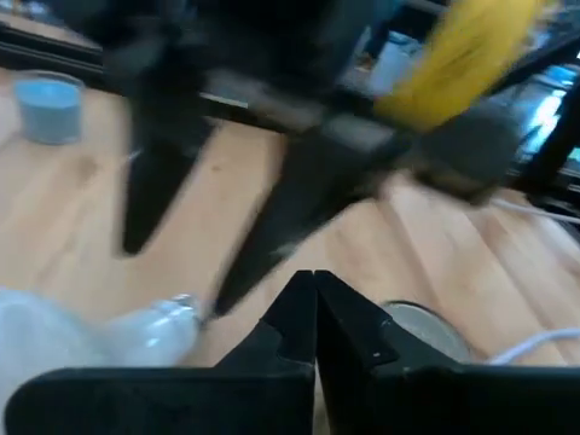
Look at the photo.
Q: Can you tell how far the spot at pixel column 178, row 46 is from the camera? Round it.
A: 15 centimeters
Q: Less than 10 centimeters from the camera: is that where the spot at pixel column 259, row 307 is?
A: no
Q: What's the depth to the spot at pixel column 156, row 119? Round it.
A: 16 centimeters
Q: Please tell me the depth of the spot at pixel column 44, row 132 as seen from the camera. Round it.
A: 31 centimeters
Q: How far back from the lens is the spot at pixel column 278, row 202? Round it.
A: 14 centimeters
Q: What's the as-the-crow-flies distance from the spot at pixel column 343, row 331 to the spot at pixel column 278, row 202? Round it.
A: 8 centimeters
